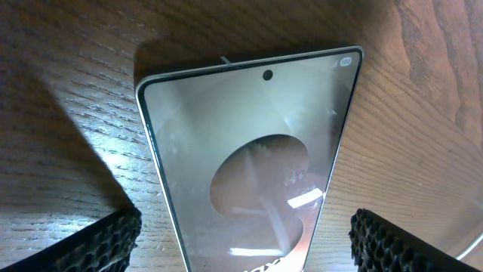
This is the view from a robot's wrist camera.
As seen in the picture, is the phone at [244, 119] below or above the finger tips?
above
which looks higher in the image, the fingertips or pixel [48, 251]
the fingertips
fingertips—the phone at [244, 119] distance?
4.1 centimeters
